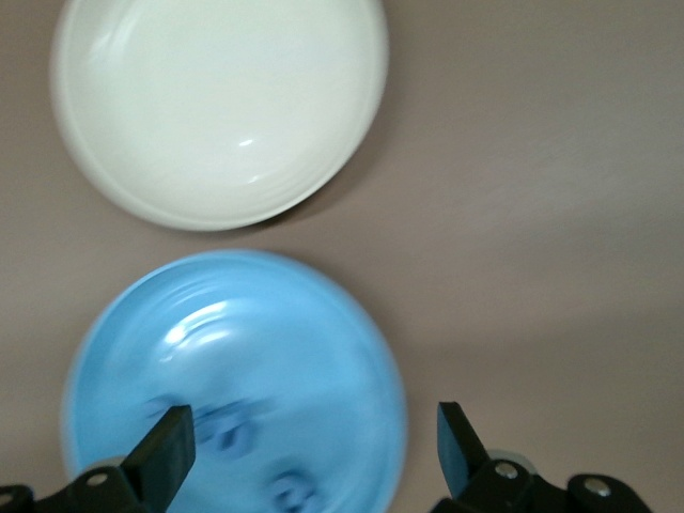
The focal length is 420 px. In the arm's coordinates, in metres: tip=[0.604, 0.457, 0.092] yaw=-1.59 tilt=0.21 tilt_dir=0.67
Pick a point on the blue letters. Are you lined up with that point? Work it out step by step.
Blue letters: pixel (230, 423)
Where the gripper would land: (345, 363)
Error right in the picture: about -0.075 m
Error up in the picture: about -0.039 m
Picture right, in the arm's axes = (cos(yaw), sin(yaw)) = (cos(-1.59), sin(-1.59)) = (-0.019, -1.000)
Picture up, in the arm's axes = (-sin(yaw), cos(yaw)) = (1.000, -0.019)
Move = error right * picture right + error up * picture up = -0.075 * (-0.019, -1.000) + (-0.039) * (1.000, -0.019) = (-0.038, 0.076) m
New position = tip + move = (0.604, 0.457) + (-0.038, 0.076) = (0.566, 0.533) m
Length of the move = sqrt((-0.038)^2 + 0.076^2) = 0.085 m
Lined up (within 0.02 m)? 0.085 >= 0.02, so no
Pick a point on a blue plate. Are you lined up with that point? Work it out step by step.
Blue plate: pixel (234, 342)
Where the gripper would land: (345, 363)
Error right in the picture: about -0.072 m
Error up in the picture: about 0.012 m
Picture right, in the arm's axes = (cos(yaw), sin(yaw)) = (cos(-1.59), sin(-1.59)) = (-0.019, -1.000)
Picture up, in the arm's axes = (-sin(yaw), cos(yaw)) = (1.000, -0.019)
Move = error right * picture right + error up * picture up = -0.072 * (-0.019, -1.000) + 0.012 * (1.000, -0.019) = (0.013, 0.072) m
New position = tip + move = (0.604, 0.457) + (0.013, 0.072) = (0.617, 0.529) m
Length of the move = sqrt(0.013^2 + 0.072^2) = 0.073 m
Lined up (within 0.02 m)? 0.073 >= 0.02, so no
